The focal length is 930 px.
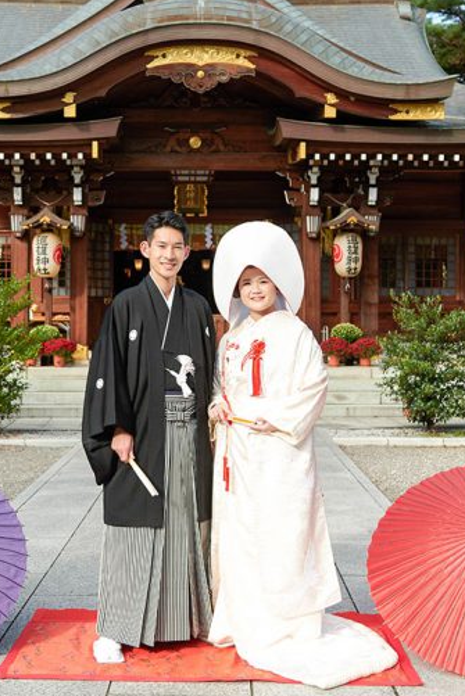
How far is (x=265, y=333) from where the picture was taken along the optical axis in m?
3.93

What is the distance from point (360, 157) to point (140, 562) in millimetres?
12427

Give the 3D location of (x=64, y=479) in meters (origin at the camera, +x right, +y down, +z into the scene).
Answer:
(-1.48, 1.14, 8.28)

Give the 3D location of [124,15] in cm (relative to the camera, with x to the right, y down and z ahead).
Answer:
(-180, -553, 1500)

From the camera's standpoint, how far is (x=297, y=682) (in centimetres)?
380

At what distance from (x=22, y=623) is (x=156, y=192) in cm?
1319

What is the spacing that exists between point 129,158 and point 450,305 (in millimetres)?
6446

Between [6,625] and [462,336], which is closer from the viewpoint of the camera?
[6,625]

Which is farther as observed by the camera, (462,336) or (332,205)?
(332,205)

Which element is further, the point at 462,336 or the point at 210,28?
the point at 210,28

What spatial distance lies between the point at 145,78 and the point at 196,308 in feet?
40.0

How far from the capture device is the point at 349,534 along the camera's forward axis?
6224mm

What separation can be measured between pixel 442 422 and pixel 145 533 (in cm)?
779

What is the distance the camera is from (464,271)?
679 inches

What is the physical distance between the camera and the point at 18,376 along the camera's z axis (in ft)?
39.1

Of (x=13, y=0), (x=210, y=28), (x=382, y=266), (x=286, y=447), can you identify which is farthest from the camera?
(x=13, y=0)

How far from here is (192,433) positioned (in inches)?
156

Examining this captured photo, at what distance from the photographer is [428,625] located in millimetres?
3888

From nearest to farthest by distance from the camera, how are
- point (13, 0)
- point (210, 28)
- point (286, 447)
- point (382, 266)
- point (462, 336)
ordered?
point (286, 447)
point (462, 336)
point (210, 28)
point (382, 266)
point (13, 0)

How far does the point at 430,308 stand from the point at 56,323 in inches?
284

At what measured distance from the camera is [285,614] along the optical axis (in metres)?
3.86

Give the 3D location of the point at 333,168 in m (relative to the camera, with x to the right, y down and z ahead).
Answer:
(1.75, -3.11, 15.91)

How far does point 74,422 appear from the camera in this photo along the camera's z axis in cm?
1256
